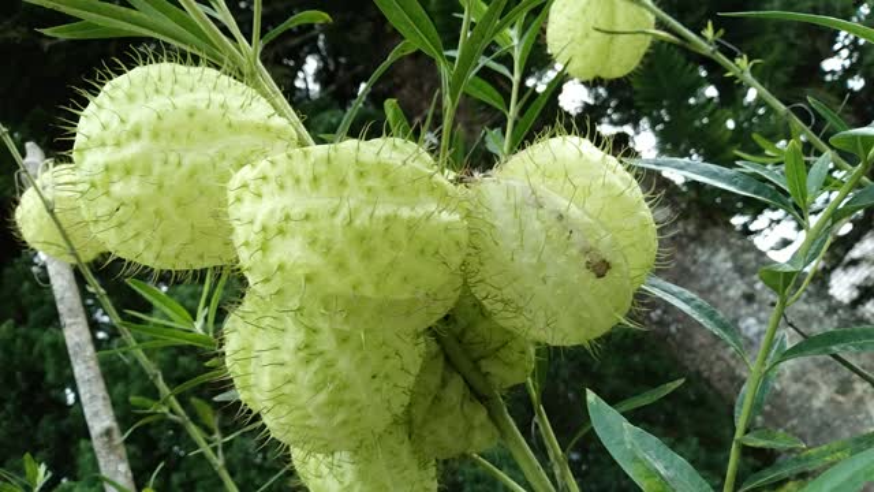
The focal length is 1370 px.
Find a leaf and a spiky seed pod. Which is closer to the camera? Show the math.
Leaf: pixel (720, 179), depth ≈ 47.3 cm
Spiky seed pod: pixel (351, 231), depth ≈ 36.2 cm
Comparison: 36.2 < 47.3
Closer to the camera: spiky seed pod
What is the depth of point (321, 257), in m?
0.36
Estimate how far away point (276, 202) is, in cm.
36.2
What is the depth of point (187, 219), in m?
0.39
